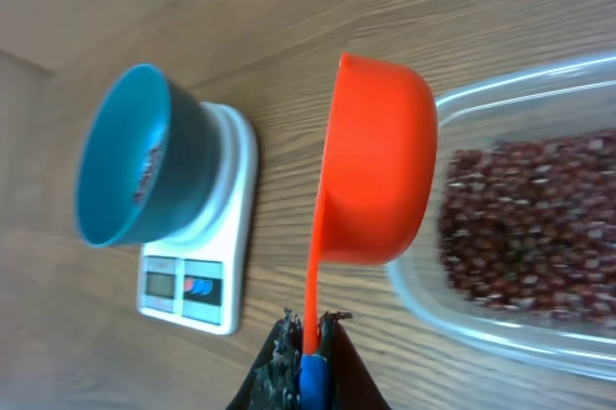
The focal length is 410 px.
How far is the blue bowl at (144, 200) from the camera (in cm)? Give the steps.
Real span ≈ 13.6 cm
Opposite edges: (122, 244), (175, 84)
Apparent span = √((175 - 122)² + (244 - 84)²) = 169 px
Distance from the camera = focal length × real span / apparent span = 410 × 13.6 / 169 = 33.0 cm
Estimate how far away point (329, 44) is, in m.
0.369
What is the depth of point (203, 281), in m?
0.371
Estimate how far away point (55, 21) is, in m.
0.720
